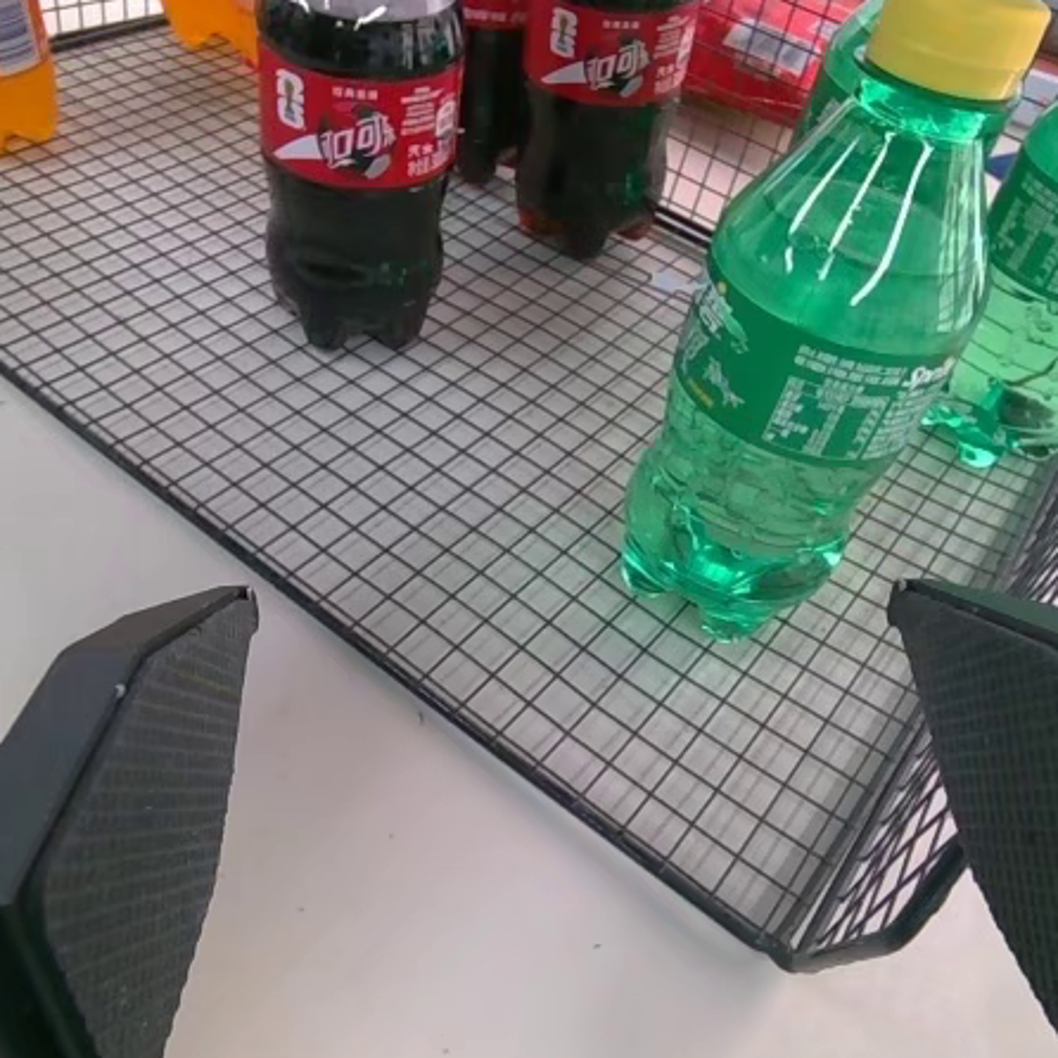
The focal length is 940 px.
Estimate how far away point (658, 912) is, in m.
0.221
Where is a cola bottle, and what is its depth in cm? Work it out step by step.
Location: (357, 65)
Edge pixels: (266, 170), (447, 170)
Span in the image = 447 - 266 = 181 px
Real span ≈ 5.5 cm
Distance = focal length × real span / span in the image = 940 × 5.5 / 181 = 28.6 cm
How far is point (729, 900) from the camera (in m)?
0.224
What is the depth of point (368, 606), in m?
0.268
